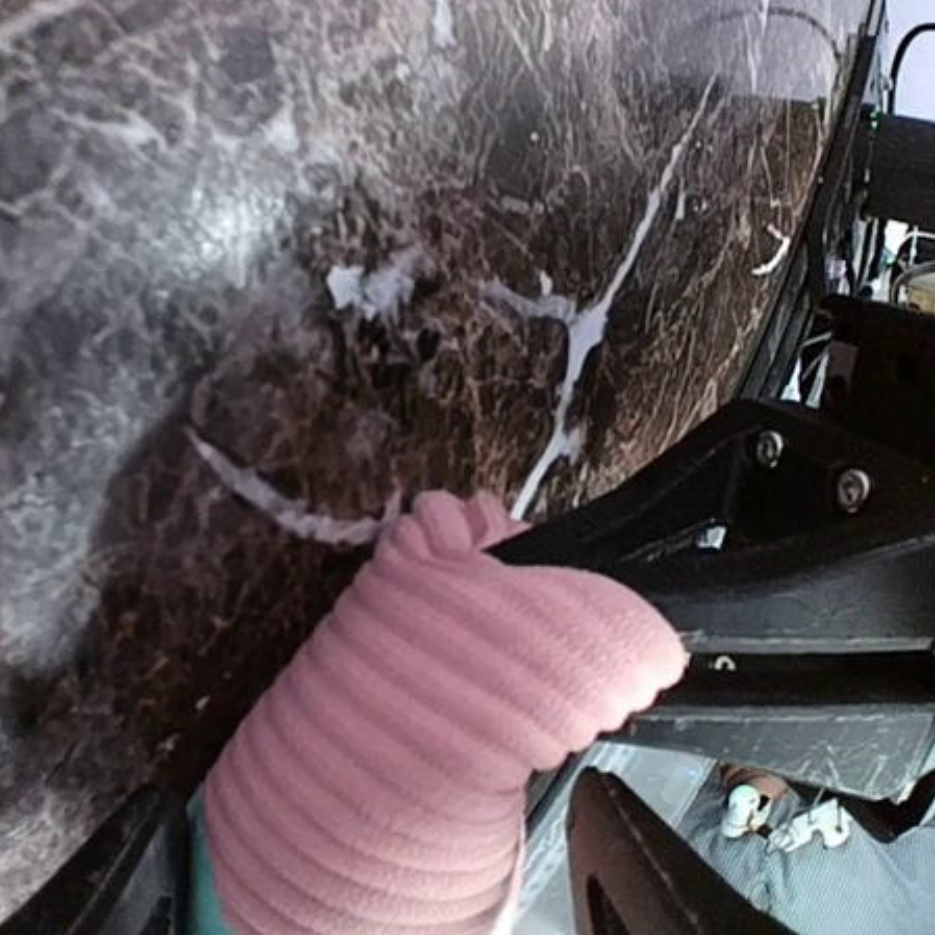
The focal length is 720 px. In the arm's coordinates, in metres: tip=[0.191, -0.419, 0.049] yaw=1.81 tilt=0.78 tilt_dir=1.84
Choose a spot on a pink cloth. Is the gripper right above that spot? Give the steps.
Pink cloth: at (365, 798)
Where the gripper would land: (241, 704)
Error right in the picture: about -0.013 m, ignoring height (the point only appears right of the landing spot because of the viewpoint)
Error up in the picture: about 0.025 m, ignoring height (the point only appears below the landing spot because of the viewpoint)
Picture right, in the arm's axes = (cos(yaw), sin(yaw)) = (cos(1.81), sin(1.81)) = (-0.237, 0.972)
Picture up, in the arm's axes = (-sin(yaw), cos(yaw)) = (-0.972, -0.237)
Move = error right * picture right + error up * picture up = -0.013 * (-0.237, 0.972) + 0.025 * (-0.972, -0.237) = (-0.021, -0.019) m
New position = tip + move = (0.191, -0.419) + (-0.021, -0.019) = (0.170, -0.438) m
Distance to move = sqrt((-0.021)^2 + (-0.019)^2) = 0.028 m
Lined up (within 0.02 m)? 0.028 >= 0.02, so no
